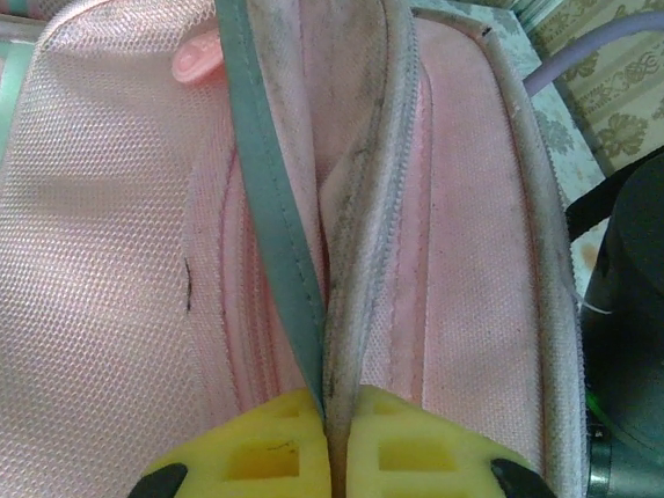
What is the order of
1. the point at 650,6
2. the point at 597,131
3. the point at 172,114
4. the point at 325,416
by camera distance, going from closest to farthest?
the point at 325,416 < the point at 172,114 < the point at 650,6 < the point at 597,131

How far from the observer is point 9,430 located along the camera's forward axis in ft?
0.413

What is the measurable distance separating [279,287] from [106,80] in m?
0.118

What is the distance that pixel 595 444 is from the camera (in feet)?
0.442

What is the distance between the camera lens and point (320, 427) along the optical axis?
0.074m

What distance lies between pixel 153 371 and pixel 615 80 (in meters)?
0.775

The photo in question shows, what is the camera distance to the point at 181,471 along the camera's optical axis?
0.205 feet

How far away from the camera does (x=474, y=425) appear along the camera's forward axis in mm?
106

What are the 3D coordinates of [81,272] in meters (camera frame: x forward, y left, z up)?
(0.136, 0.076, -0.007)

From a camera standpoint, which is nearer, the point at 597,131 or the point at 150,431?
the point at 150,431

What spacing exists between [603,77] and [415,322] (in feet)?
2.439

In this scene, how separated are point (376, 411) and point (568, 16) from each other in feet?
2.714

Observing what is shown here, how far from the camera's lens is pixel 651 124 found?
64.0cm

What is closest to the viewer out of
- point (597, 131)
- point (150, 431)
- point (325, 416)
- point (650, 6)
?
point (325, 416)

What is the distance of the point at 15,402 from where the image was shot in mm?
128

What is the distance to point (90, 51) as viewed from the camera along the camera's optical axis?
160 mm

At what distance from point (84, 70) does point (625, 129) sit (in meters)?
0.744

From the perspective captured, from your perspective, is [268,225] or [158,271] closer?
[268,225]

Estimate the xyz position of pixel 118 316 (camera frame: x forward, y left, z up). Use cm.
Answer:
(13.1, 6.2, -2.0)

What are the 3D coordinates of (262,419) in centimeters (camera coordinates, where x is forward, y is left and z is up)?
(7.7, 1.2, -2.9)

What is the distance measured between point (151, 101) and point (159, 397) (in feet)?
0.312

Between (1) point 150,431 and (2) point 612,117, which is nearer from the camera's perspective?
(1) point 150,431

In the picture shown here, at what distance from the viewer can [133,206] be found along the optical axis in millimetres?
138
